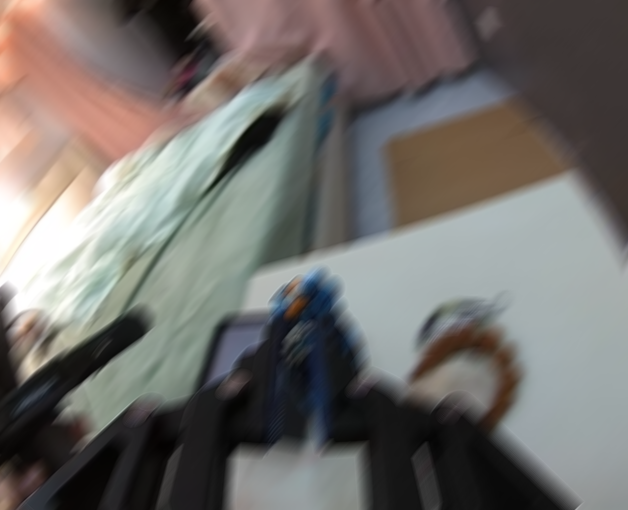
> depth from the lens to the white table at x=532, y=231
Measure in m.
0.235 metres
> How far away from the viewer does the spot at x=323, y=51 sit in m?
1.278 metres
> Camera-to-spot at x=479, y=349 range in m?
0.192 metres
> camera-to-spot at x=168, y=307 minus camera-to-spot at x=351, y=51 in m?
-0.754 metres
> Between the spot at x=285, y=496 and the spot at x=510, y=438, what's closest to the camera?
the spot at x=510, y=438
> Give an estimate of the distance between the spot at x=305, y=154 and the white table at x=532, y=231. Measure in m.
0.629 metres
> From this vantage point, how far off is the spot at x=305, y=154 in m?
0.765 metres
